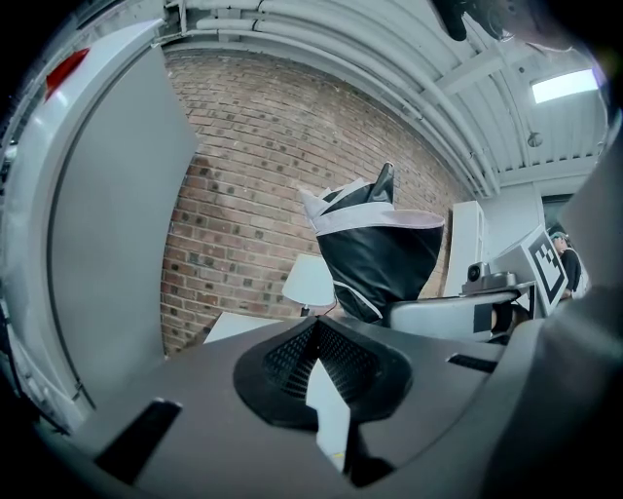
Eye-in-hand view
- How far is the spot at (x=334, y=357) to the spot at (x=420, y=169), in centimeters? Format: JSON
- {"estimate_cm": 156.2}
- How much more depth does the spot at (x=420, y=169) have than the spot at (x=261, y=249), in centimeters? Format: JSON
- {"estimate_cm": 38.8}
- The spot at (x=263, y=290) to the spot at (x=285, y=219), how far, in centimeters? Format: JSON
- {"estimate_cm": 36.4}
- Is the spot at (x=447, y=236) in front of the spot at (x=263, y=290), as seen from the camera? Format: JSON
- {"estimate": false}
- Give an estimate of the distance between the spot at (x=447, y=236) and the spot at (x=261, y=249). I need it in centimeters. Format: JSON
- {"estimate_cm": 174.0}
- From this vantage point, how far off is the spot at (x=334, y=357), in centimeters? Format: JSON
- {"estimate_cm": 8.3}
